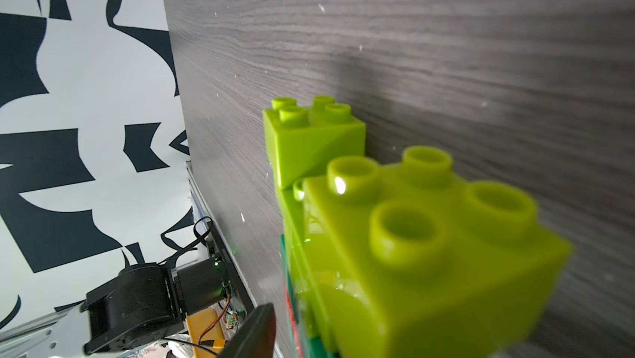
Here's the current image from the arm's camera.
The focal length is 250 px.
### Which of the lime-green lego brick @ column 295, row 123 or the matte grey wood grain is nearest the gripper's fingertips? Reply in plain English.
The hand is nearer to either the lime-green lego brick @ column 295, row 123 or the matte grey wood grain, and that one is the lime-green lego brick.

